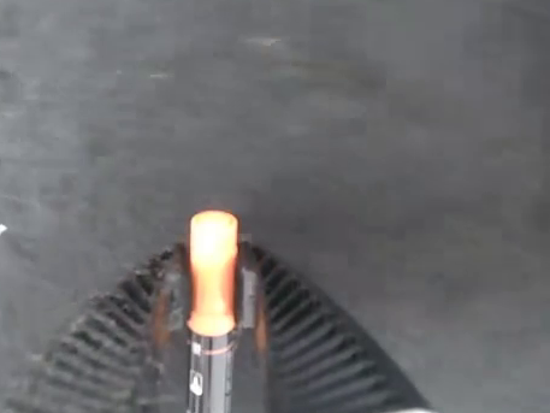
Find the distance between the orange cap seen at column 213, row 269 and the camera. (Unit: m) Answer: Approximately 0.124 m.
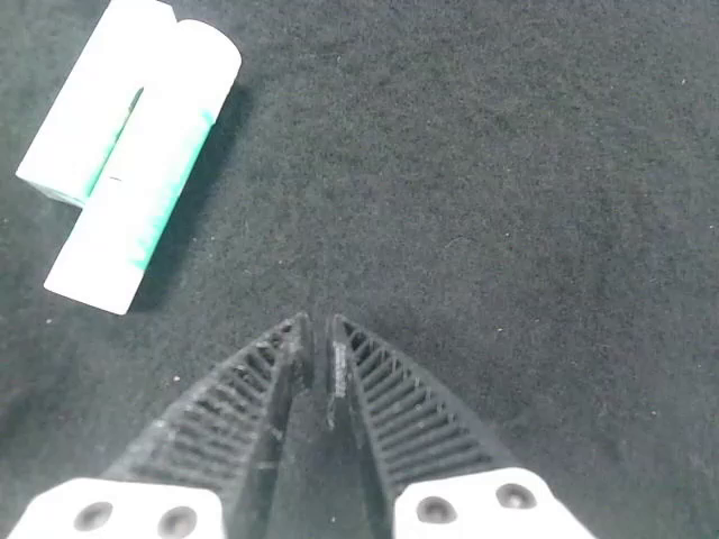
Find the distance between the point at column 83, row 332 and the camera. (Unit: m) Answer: Approximately 0.140 m.
